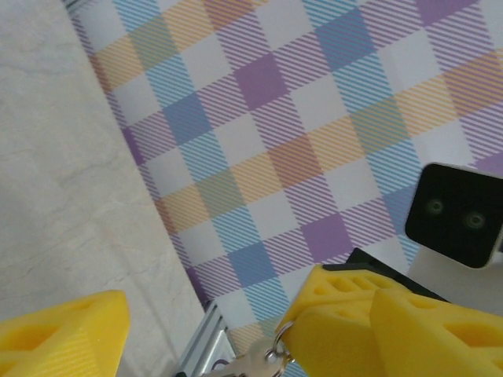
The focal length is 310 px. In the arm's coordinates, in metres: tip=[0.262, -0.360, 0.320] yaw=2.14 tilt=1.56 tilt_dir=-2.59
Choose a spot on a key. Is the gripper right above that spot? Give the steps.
Key: at (262, 361)
Going straight down, the gripper lands: left of the image
Offset right in the image ≈ 0.018 m
Offset up in the image ≈ -0.005 m
Image right, in the arm's axes = (cos(yaw), sin(yaw)) = (cos(2.14), sin(2.14)) = (-0.539, 0.842)
Image up, in the arm's axes = (-sin(yaw), cos(yaw)) = (-0.842, -0.539)
Move = offset right × image right + offset up × image up = 0.018 × (-0.539, 0.842) + (-0.005) × (-0.842, -0.539) = (-0.005, 0.018) m
New position = tip + move = (0.262, -0.360) + (-0.005, 0.018) = (0.257, -0.342) m
Length of the move = √((-0.005)² + 0.018²) = 0.019 m
Lined up (within 0.02 m)? 0.019 < 0.02, so yes
